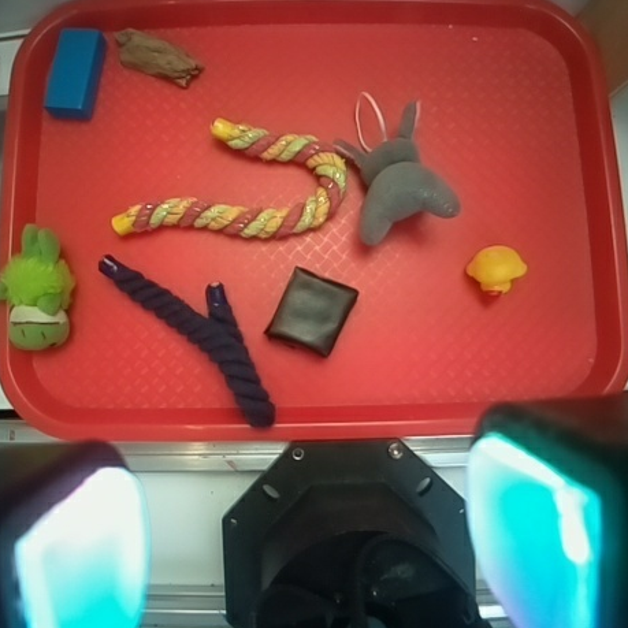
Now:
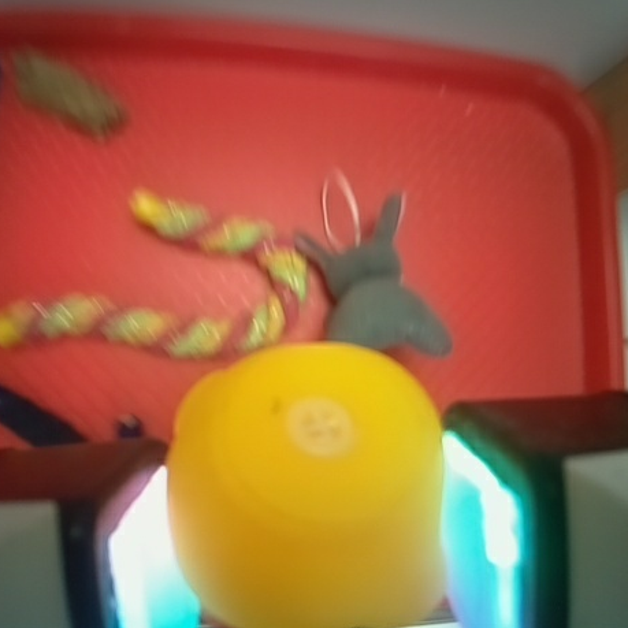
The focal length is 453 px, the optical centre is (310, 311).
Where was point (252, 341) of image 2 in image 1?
[304, 222]
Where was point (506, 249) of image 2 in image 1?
[513, 148]
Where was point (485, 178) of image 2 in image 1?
[490, 92]
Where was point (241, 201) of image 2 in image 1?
[291, 123]
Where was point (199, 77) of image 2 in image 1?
[254, 34]
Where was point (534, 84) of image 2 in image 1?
[527, 12]
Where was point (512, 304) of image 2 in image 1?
[520, 192]
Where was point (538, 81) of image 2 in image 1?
[531, 9]
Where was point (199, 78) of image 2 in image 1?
[254, 35]
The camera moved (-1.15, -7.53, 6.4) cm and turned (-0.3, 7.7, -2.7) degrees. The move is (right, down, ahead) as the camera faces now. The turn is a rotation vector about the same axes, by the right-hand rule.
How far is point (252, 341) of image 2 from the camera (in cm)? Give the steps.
In image 1: (304, 222)
Lens distortion: small
Corrected for the turn = (304, 222) rotated by (0.3, -7.7, 2.7) degrees = (247, 217)
Parallax in y = 217 - 341 = -124 px
Pixels from centre = 217 - 311 = -94 px
Depth = (focal length * move down - pixels from centre * move ahead) / parallax = (453 * (-7.53) - (-94) * 6.4) / (-124) = (-3411.09 - (-601.6)) / (-124) = -2809.49 / (-124) = 22.7 cm
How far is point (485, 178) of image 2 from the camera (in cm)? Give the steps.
In image 1: (490, 92)
Lens distortion: too large to triangulate
Estimated depth: about 27.0 cm
